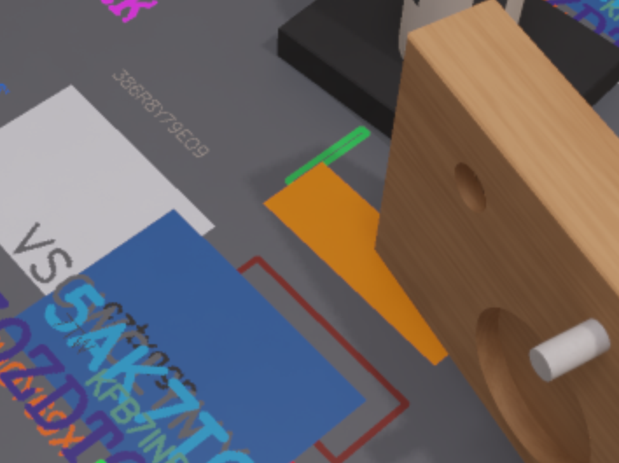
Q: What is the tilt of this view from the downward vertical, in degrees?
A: 34°.
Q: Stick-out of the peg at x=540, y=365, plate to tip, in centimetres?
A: 1.2 cm.
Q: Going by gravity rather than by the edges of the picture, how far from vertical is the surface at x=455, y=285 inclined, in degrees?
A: 0°.
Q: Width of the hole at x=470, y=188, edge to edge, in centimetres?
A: 1.1 cm.
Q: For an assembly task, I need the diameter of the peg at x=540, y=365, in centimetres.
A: 0.6 cm.
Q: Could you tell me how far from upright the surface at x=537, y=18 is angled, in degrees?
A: 90°.
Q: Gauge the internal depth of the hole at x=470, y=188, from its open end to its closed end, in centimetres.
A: 0.4 cm.
